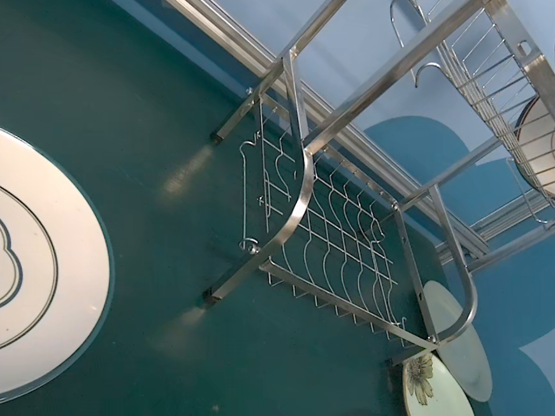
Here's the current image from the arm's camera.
The depth of point (x=490, y=185) is 921 mm.
Along the camera's viewing axis, point (x=552, y=332) is 775 mm out.
Point (x=404, y=206) has a depth from the camera of 710 mm.
The estimated distance from point (x=0, y=155) to point (x=404, y=206) is 568 mm.
The estimated depth of point (x=0, y=155) from the camera is 327 mm.
The estimated depth of point (x=137, y=73) from the camera is 503 mm.
The distance between the camera and point (x=105, y=295) comes out to 318 mm.
